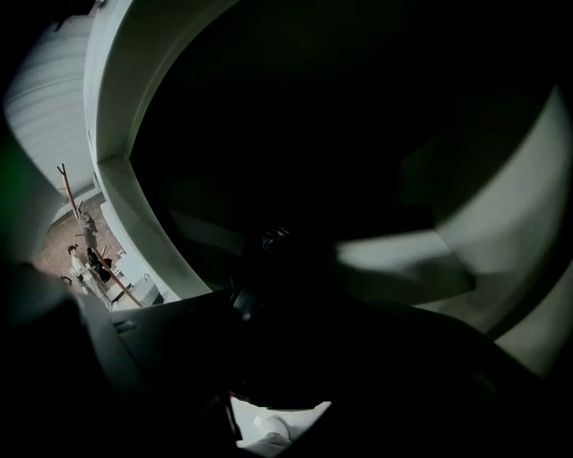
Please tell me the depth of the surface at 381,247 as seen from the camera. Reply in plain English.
Estimated at 0.153m.
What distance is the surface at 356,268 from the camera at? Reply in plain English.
I'd say 0.148m.
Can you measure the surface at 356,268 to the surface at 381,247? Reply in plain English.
I get 0.045m.
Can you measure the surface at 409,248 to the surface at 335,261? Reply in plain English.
The distance is about 0.096m.
